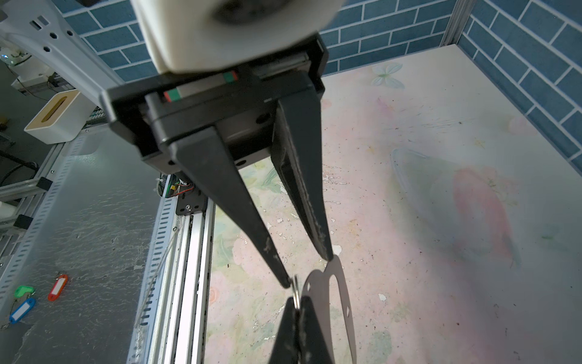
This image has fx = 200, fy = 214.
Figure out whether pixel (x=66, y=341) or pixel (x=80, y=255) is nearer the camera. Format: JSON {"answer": "pixel (x=66, y=341)"}
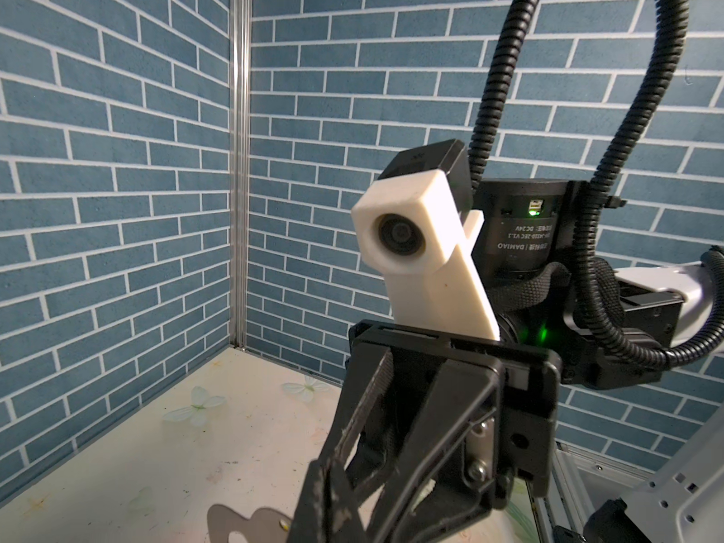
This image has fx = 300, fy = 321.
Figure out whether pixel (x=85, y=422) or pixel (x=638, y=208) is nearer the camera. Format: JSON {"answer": "pixel (x=85, y=422)"}
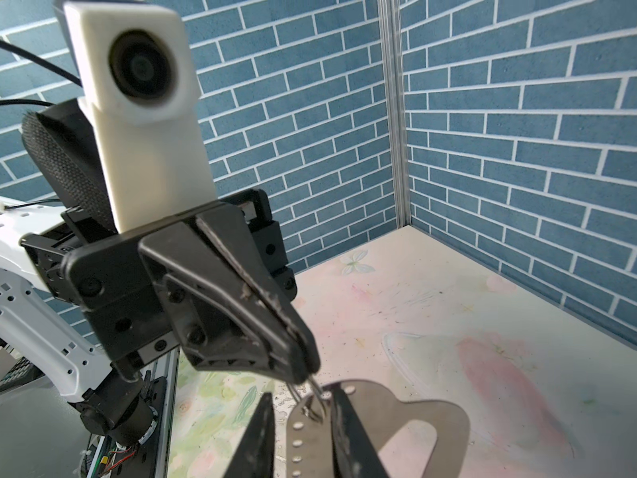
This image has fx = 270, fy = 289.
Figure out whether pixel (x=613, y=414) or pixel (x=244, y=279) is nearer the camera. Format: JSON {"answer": "pixel (x=244, y=279)"}
